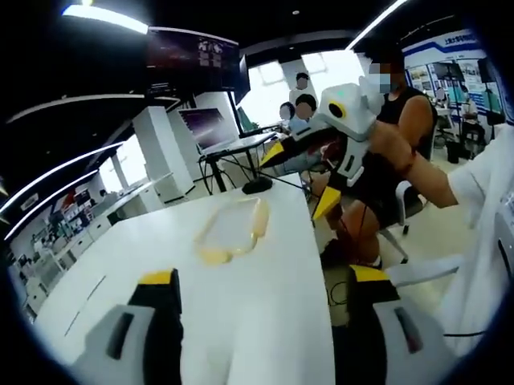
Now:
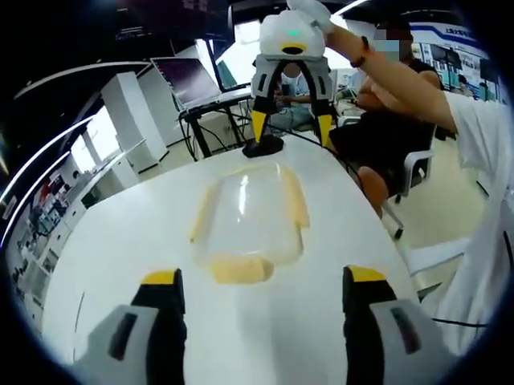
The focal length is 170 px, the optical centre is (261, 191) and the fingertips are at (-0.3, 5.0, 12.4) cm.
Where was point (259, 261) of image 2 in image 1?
[226, 252]
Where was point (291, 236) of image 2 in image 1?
[250, 240]
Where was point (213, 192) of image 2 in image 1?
[212, 217]
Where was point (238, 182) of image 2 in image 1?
[230, 210]
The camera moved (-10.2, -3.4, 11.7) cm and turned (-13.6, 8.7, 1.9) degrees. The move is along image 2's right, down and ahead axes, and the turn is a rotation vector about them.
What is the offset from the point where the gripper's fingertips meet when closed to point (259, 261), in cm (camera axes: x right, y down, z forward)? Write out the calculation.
Same point in image 1: (226, 252)
Lens distortion: small
With the camera's turn undone = (226, 252) rotated by (13.6, -8.7, -1.9) degrees = (202, 212)
Parallax in x = 202 − 259 = -57 px
Pixels from centre = 202 − 261 = -59 px
Depth = (focal length × move right − pixels from centre × move ahead) / parallax = (170 × (-10.2) − (-59) × 11.7) / (-57) = (-1734 − (-690.3)) / (-57) = -1043.7 / (-57) = 18.3 cm
Right of the camera ≈ -0.3 cm
Down from the camera ≈ 7.9 cm
From the fingertips = (right, down, depth) − fingertips = (-0.3, 7.9, 18.3) − (-0.3, 5.0, 12.4) = (0.0, 2.9, 5.9) cm
If I closed now, would that point be between the fingertips? no
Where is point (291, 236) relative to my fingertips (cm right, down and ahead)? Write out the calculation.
Same point in image 1: (250, 240)
Lens distortion: small
With the camera's turn undone = (250, 240) rotated by (13.6, -8.7, -1.9) degrees = (225, 200)
Parallax in x = 225 − 291 = -66 px
Pixels from centre = 225 − 261 = -36 px
Depth = (focal length × move right − pixels from centre × move ahead) / parallax = (170 × (-10.2) − (-36) × 11.7) / (-66) = (-1734 − (-421.2)) / (-66) = -1312.8 / (-66) = 19.9 cm
Right of the camera ≈ 3.7 cm
Down from the camera ≈ 5.4 cm
From the fingertips = (right, down, depth) − fingertips = (3.7, 5.4, 19.9) − (-0.3, 5.0, 12.4) = (4.0, 0.4, 7.5) cm
If I closed now, would that point be between the fingertips? no
